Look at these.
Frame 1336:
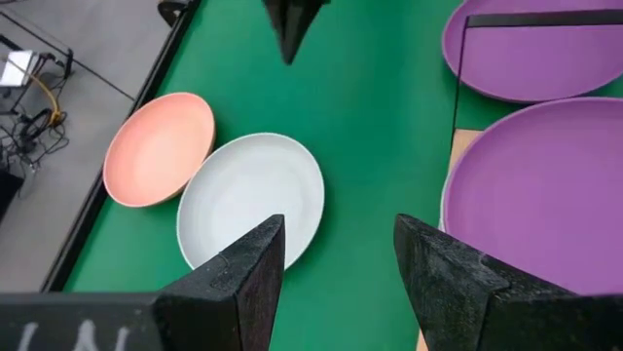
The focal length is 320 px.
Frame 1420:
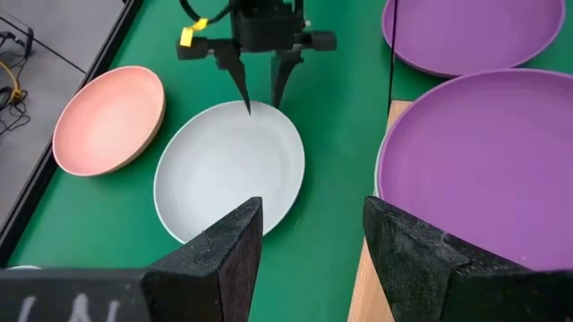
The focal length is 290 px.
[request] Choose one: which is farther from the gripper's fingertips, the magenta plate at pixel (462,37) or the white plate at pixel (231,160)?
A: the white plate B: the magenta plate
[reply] B
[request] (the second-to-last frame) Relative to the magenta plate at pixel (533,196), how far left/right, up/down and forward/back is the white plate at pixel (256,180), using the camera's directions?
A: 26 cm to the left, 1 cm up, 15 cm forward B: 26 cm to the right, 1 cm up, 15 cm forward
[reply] A
